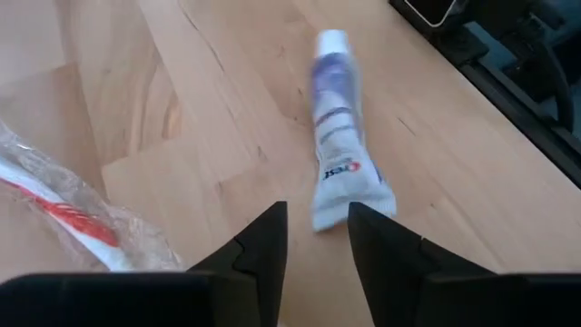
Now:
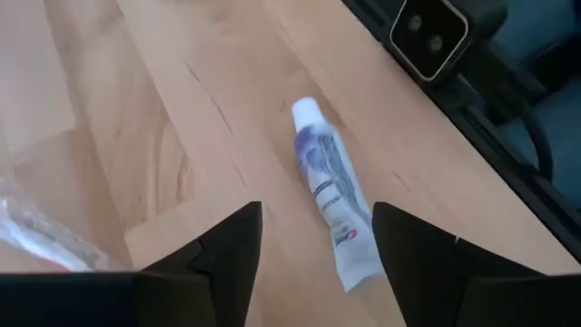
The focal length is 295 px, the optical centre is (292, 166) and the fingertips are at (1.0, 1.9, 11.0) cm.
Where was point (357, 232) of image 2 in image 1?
[360, 164]
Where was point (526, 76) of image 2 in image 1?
[543, 6]
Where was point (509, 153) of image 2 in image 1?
[526, 105]
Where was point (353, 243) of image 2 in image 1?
[350, 177]
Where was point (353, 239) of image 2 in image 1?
[354, 172]
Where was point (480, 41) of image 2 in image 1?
out of view
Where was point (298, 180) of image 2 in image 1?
[294, 122]
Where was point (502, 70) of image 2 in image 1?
[517, 4]
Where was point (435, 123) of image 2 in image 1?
[443, 74]
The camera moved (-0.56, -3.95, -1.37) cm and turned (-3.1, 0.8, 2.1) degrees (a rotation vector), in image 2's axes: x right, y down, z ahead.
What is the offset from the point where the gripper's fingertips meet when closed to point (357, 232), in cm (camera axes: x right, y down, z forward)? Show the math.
Same point in image 1: (360, 164)
Lens distortion: small
With the camera's turn undone = (360, 164) rotated by (3.1, -0.8, -2.1) degrees = (355, 146)
Shift in y = 146 − 232 = -86 px
Pixels from centre = 146 − 166 = -20 px
Depth = (focal length × move down − pixels from centre × move ahead) ÷ shift = (295 × (-3.95) − (-20) × (-1.37)) ÷ (-86) = (-1165.25 − 27.4) ÷ (-86) = -1192.65 ÷ (-86) = 13.9 cm
Right of the camera = (x − centre x) × depth ÷ focal length = (357 − 292) × 13.9 ÷ 295 = 3.1 cm
Down from the camera = (y − centre y) × depth ÷ focal length = (232 − 166) × 13.9 ÷ 295 = 3.1 cm
Offset = (right, down, depth) − fingertips = (3.1, 3.1, 13.9) − (1.0, 1.9, 11.0) = (2.1, 1.2, 2.9) cm
Is that point where the fingertips would close? no
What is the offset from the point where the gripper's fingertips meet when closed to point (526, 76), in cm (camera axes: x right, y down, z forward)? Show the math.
Same point in image 1: (543, 6)
Lens distortion: small
With the camera's turn undone = (543, 6) rotated by (3.1, -0.8, -2.1) degrees = (538, -23)
Shift in y = -23 − 76 = -99 px
Pixels from centre = -23 − 166 = -189 px
Depth = (focal length × move down − pixels from centre × move ahead) ÷ shift = (295 × (-3.95) − (-189) × (-1.37)) ÷ (-99) = (-1165.25 − 258.93) ÷ (-99) = -1424.18 ÷ (-99) = 14.4 cm
Right of the camera = (x − centre x) × depth ÷ focal length = (526 − 292) × 14.4 ÷ 295 = 11.4 cm
Down from the camera = (y − centre y) × depth ÷ focal length = (76 − 166) × 14.4 ÷ 295 = -4.4 cm
Offset = (right, down, depth) − fingertips = (11.4, -4.4, 14.4) − (1.0, 1.9, 11.0) = (10.4, -6.3, 3.4) cm
Is that point where the fingertips would close? no
